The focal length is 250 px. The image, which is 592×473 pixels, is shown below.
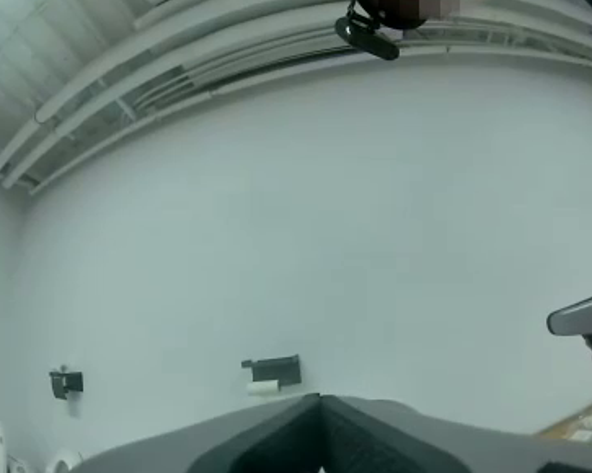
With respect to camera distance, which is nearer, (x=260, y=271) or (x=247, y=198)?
(x=260, y=271)

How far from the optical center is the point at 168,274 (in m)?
1.050

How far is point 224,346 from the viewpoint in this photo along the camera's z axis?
85.9cm

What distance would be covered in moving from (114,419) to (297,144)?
1571 mm

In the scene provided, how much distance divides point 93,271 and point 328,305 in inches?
51.36

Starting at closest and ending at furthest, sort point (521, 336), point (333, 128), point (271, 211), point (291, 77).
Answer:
1. point (521, 336)
2. point (271, 211)
3. point (333, 128)
4. point (291, 77)

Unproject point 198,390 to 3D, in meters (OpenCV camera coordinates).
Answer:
(-0.389, 0.577, 0.811)

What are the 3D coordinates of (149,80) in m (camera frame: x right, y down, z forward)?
(-0.959, -1.036, 1.415)

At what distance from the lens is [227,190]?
1.164 meters

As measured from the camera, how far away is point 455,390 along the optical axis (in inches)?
24.07

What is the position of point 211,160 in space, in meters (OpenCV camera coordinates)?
(-0.445, -0.403, 1.279)

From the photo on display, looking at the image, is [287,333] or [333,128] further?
[333,128]

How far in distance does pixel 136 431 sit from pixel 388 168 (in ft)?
5.251

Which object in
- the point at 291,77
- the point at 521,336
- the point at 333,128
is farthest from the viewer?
the point at 291,77

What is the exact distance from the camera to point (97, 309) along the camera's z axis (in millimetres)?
1086

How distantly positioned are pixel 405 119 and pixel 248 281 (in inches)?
41.78

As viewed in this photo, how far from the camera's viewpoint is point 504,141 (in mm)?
968

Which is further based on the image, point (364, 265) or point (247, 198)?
point (247, 198)

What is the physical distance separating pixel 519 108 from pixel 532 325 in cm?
122.4

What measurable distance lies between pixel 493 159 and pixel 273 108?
115.7 cm

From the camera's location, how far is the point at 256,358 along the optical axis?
815 millimetres

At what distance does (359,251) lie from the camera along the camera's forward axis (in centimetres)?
89.4

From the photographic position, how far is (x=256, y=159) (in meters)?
1.204
